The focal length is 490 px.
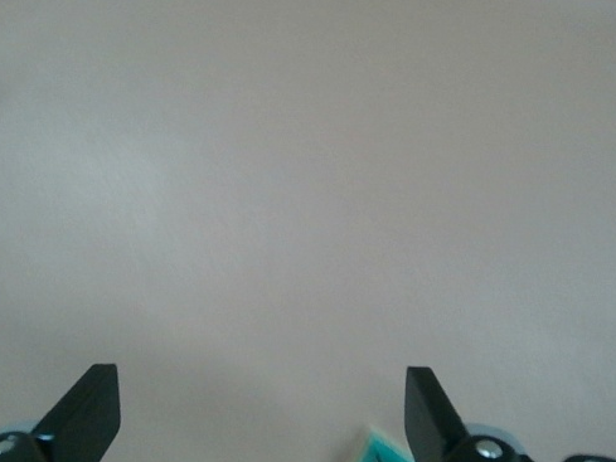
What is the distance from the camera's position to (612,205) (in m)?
0.397

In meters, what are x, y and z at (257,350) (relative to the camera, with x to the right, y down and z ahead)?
(-0.040, 0.094, 0.388)

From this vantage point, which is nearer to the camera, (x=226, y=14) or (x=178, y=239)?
(x=178, y=239)

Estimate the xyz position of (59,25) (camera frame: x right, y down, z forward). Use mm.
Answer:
(-260, -215, 492)

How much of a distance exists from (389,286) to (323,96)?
0.183 meters

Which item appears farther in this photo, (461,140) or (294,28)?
(294,28)

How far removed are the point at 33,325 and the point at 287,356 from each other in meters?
0.218

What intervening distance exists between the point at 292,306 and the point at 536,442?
0.200m

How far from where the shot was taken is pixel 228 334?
0.393 meters

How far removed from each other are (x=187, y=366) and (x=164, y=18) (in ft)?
1.123

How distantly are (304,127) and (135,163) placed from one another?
0.158m

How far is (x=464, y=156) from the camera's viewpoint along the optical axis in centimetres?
41.8

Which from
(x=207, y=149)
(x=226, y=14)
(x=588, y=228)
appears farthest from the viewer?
(x=226, y=14)

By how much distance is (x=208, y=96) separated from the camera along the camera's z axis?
0.454 metres

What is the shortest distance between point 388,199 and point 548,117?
0.157m

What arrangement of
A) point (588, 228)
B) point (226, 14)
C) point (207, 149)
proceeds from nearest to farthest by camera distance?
point (588, 228)
point (207, 149)
point (226, 14)

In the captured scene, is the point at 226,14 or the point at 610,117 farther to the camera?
the point at 226,14

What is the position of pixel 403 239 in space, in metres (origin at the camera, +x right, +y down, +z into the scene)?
(0.078, 0.007, 0.403)

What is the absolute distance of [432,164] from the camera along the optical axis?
419 mm

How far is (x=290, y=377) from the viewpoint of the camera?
0.381m

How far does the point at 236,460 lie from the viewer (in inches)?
14.47

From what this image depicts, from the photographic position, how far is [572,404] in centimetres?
36.1

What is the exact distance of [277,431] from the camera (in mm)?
371
